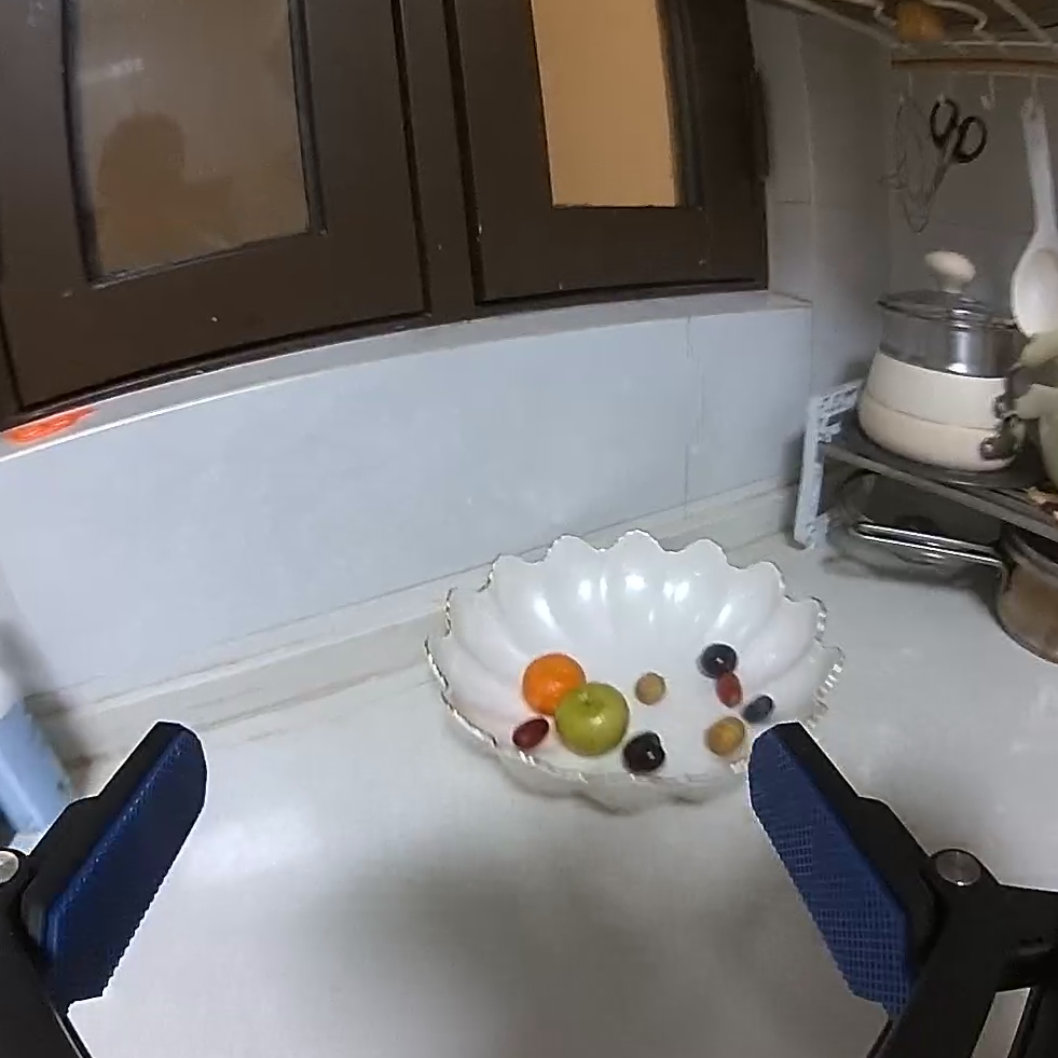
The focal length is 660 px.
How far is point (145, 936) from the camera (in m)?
0.308
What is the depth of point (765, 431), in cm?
64.3
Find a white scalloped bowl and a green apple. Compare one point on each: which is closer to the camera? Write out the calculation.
White scalloped bowl: at (793, 632), depth: about 44.7 cm
Green apple: at (590, 718), depth: about 40.0 cm
Depths: 40.0 < 44.7
Answer: green apple
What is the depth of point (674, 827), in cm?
36.7
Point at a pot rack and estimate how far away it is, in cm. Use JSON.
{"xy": [1014, 497], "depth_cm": 43.3}
